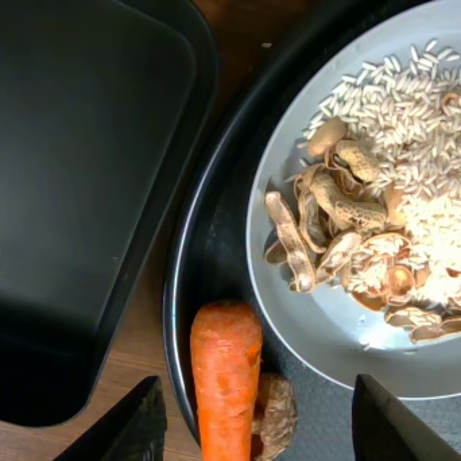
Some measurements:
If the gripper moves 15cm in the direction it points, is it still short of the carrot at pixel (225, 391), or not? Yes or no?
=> No
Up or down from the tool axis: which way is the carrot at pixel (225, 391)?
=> Down
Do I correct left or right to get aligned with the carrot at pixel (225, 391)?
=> Left
